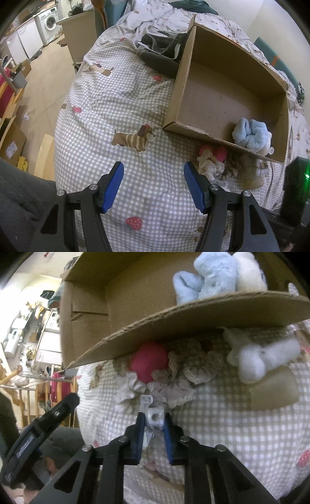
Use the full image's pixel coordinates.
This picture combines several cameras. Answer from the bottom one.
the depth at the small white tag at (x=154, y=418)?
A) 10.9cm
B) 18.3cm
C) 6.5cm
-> A)
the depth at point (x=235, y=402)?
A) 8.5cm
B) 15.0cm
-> A)
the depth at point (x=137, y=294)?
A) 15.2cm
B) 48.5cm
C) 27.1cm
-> A)
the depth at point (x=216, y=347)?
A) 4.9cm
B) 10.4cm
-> B)
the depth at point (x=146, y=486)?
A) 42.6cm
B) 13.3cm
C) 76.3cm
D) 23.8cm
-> B)
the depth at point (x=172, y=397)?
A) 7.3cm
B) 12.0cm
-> B)
